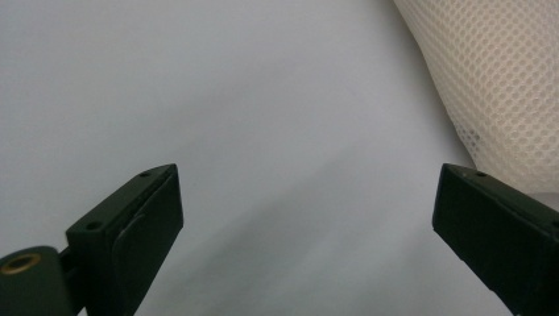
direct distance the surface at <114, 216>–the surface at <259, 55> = 0.157 m
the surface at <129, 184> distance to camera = 0.077 m
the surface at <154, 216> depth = 0.077 m
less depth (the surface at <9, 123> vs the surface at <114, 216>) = The surface at <114, 216>
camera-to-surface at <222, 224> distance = 0.141 m
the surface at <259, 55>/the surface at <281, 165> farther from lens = The surface at <259, 55>
